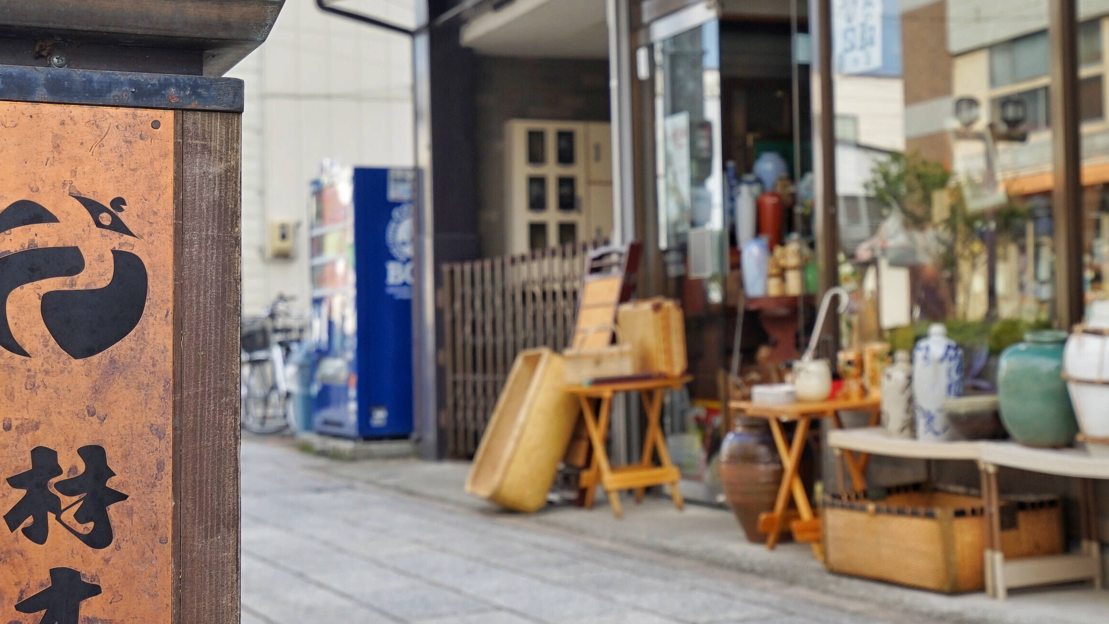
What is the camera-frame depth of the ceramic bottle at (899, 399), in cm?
534.0
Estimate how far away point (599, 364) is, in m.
7.672
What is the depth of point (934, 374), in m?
5.176
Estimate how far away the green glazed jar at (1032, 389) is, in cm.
469.1
